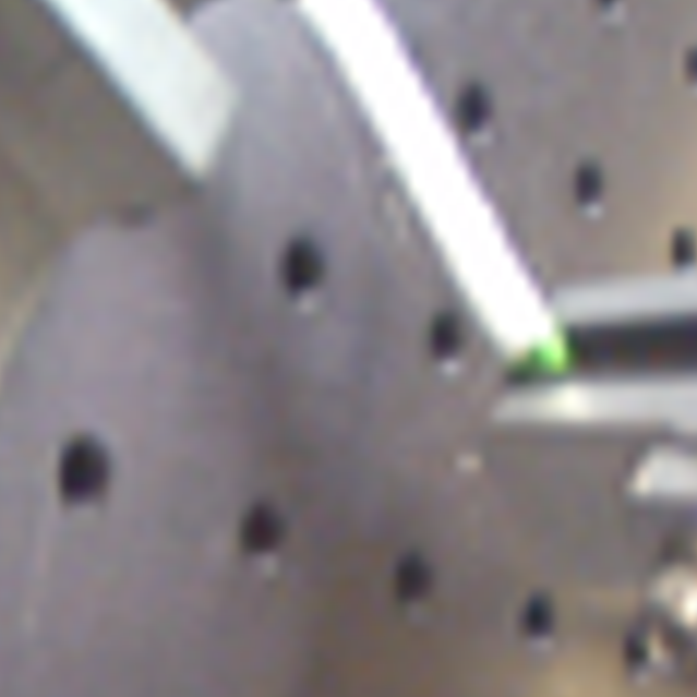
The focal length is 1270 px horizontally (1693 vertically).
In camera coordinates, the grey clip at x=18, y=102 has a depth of 12 cm.
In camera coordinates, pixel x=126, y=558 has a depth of 14 cm.
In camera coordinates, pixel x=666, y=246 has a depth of 20 cm.
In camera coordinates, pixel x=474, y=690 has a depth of 17 cm.
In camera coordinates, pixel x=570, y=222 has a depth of 19 cm.
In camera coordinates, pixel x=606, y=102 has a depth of 19 cm.
